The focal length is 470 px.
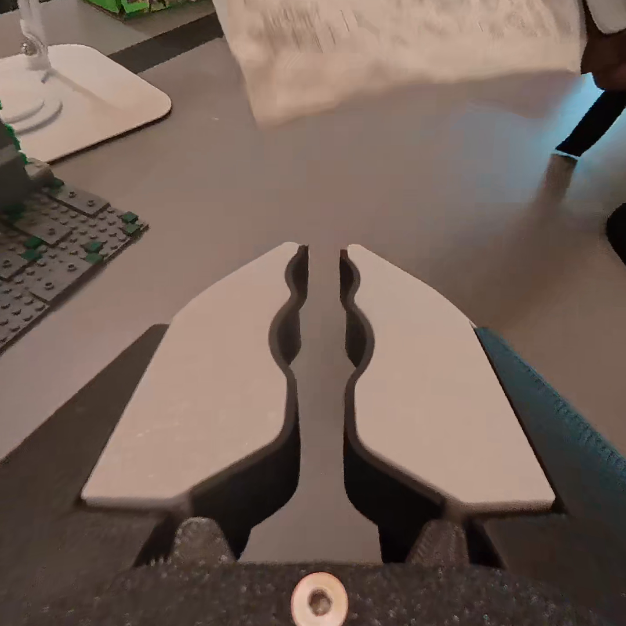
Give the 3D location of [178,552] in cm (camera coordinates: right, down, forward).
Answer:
(-1.6, 2.9, 5.9)

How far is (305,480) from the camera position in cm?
22.3

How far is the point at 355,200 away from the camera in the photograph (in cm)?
34.8

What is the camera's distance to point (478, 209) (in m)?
0.351

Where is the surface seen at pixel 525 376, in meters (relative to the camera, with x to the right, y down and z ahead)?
(0.038, 0.011, 0.084)

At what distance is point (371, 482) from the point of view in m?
0.072

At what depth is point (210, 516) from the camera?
0.067 meters

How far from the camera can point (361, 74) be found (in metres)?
0.179

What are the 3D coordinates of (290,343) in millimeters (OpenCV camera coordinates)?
(-5, 6, 106)

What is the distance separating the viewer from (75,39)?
467 mm

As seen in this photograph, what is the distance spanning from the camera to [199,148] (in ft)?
1.219

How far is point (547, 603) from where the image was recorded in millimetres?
51
